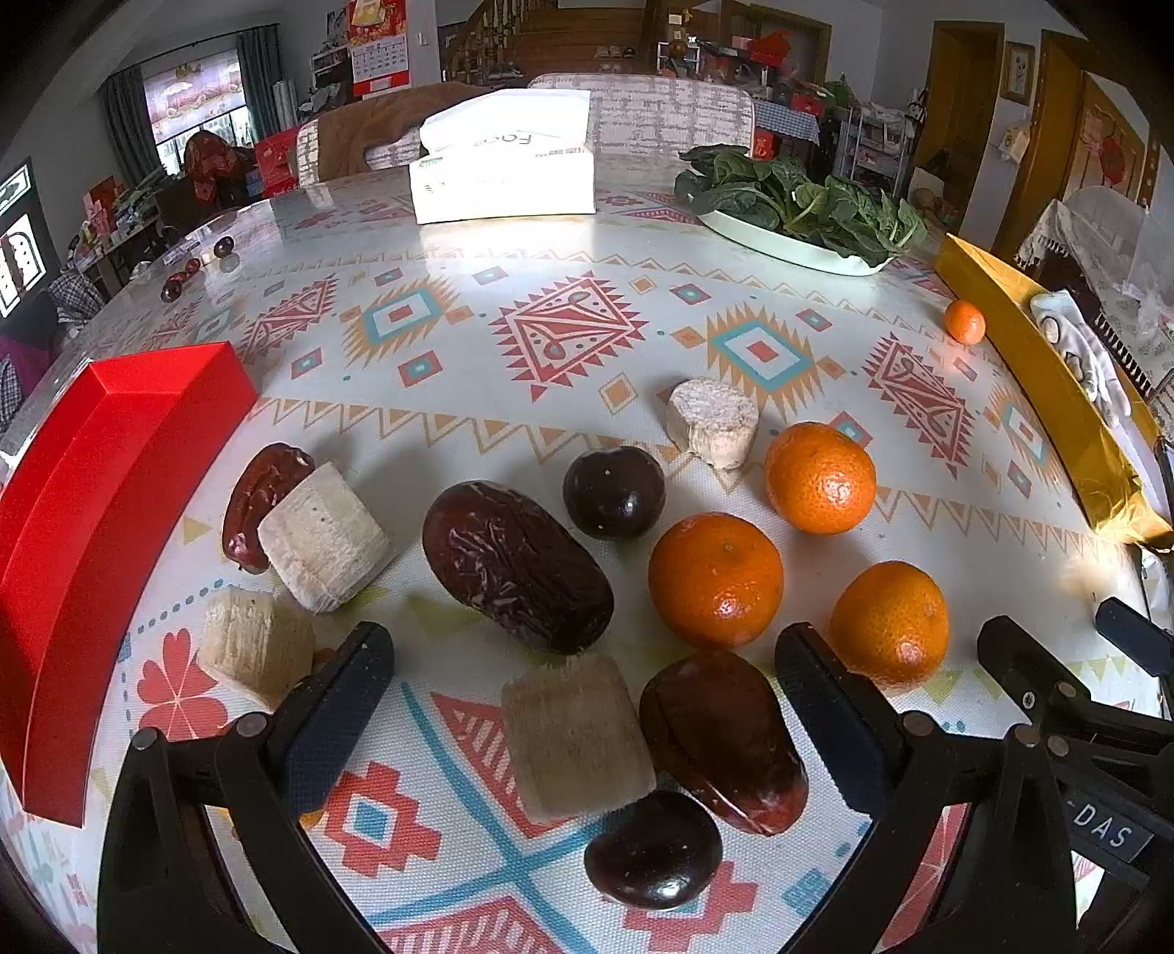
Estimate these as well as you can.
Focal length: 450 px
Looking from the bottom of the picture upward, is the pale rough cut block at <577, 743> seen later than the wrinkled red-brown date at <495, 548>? No
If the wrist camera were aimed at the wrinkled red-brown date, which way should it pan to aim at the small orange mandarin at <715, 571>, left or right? Right
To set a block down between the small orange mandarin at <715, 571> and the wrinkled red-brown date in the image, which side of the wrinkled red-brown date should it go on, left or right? Right
